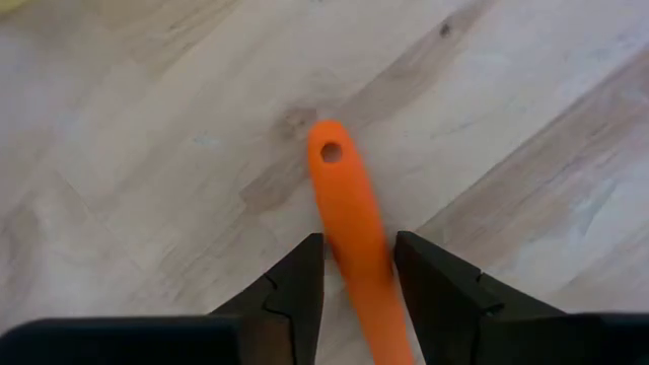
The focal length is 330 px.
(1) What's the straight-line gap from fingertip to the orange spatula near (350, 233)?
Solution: The fingertips are 6 millimetres from the orange spatula near (350, 233).
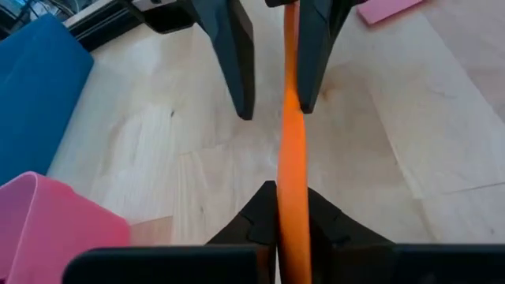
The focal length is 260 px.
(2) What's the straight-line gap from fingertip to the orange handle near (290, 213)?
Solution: The fingertips are 37 millimetres from the orange handle near (290, 213).
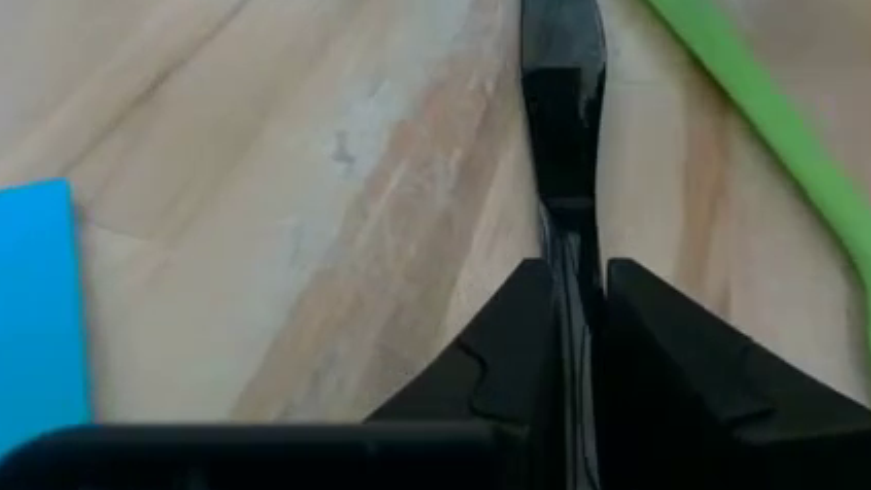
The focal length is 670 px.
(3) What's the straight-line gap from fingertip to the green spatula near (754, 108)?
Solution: The fingertips are 60 millimetres from the green spatula near (754, 108).
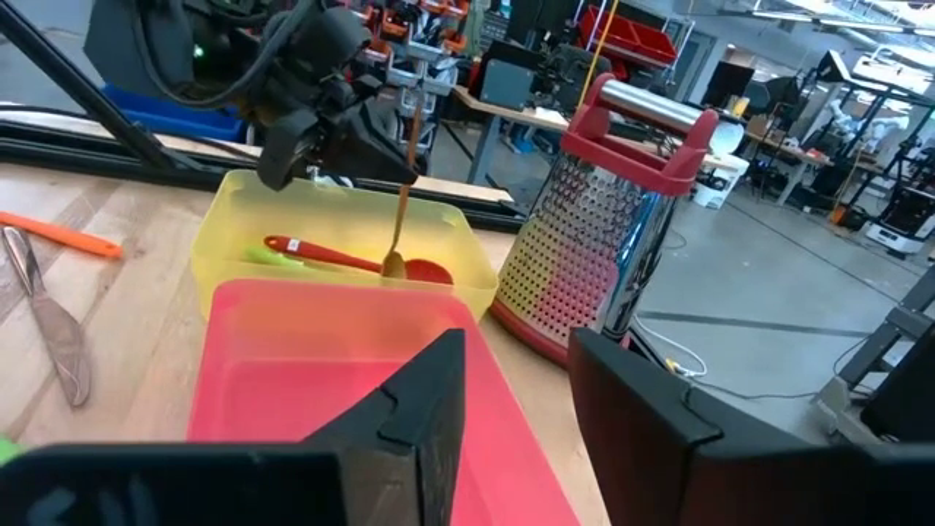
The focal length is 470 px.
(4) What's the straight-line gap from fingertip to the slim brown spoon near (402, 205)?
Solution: The fingertips are 394 millimetres from the slim brown spoon near (402, 205).
